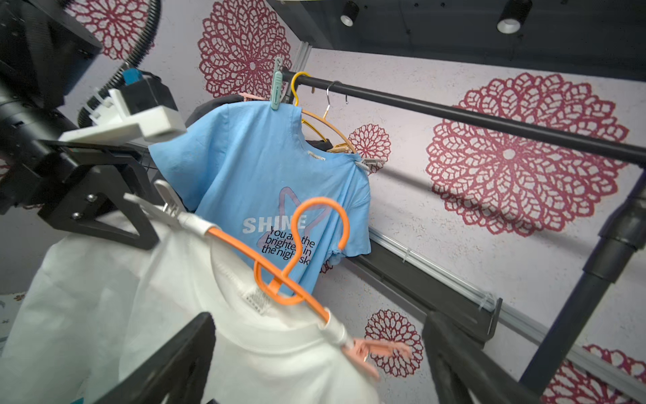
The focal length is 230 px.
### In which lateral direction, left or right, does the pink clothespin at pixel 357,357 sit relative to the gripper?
right

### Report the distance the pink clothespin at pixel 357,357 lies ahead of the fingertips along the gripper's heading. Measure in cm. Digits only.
8.0

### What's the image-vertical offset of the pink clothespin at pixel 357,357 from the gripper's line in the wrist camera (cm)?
15.7 down

